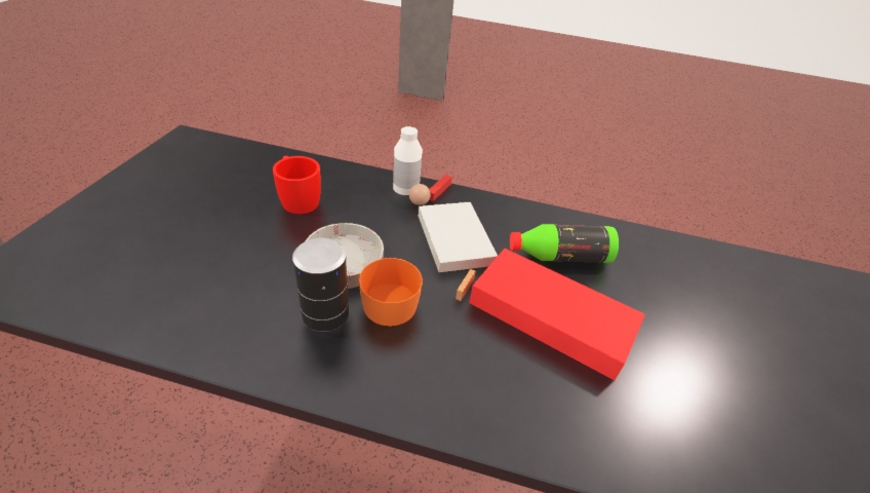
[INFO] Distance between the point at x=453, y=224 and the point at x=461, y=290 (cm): 16
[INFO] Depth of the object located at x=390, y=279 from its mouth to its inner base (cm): 5
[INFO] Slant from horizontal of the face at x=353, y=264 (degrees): 0
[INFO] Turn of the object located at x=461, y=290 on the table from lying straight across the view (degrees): 64
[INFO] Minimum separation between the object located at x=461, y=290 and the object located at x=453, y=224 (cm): 2
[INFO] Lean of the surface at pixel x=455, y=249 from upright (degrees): 90
